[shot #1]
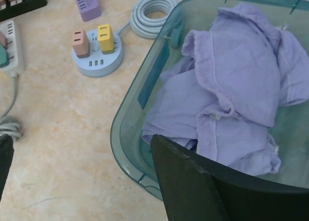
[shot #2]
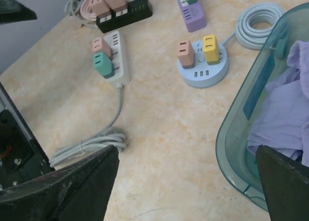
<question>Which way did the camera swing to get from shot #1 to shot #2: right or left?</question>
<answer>Left.</answer>
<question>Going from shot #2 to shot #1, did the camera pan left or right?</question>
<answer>Right.</answer>
